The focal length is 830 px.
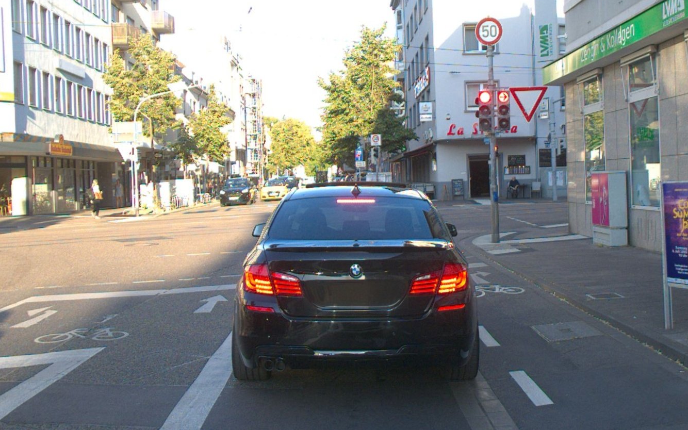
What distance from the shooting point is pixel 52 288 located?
12.3 meters

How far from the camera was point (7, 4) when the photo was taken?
1437 inches

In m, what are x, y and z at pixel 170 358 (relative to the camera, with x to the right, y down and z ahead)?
(-1.50, 1.19, 7.36)

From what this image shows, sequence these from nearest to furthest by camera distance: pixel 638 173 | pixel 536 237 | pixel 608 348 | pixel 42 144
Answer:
pixel 608 348, pixel 638 173, pixel 536 237, pixel 42 144

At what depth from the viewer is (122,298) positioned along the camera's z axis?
11.3 m

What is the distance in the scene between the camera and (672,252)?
7.32m

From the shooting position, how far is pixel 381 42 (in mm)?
50135

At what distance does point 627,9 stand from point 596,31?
1.86m

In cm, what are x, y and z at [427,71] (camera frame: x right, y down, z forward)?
(497, -810, 4908)

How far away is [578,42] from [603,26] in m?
1.54

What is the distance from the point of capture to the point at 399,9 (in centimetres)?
6711

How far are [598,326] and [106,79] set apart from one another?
133 feet

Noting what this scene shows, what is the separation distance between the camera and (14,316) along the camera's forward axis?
9796 millimetres

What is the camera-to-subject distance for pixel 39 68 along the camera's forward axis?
4029cm

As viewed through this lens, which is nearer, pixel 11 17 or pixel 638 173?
pixel 638 173

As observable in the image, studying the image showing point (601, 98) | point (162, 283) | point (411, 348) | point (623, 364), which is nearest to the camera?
point (411, 348)

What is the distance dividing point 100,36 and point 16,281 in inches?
1578

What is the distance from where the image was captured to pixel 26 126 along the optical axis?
126ft

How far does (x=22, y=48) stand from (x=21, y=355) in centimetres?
3370

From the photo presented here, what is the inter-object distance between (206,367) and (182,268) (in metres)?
7.87

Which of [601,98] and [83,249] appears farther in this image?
[83,249]

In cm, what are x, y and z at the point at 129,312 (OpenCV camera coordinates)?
(-255, 111, 1011)

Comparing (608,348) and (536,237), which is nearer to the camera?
(608,348)
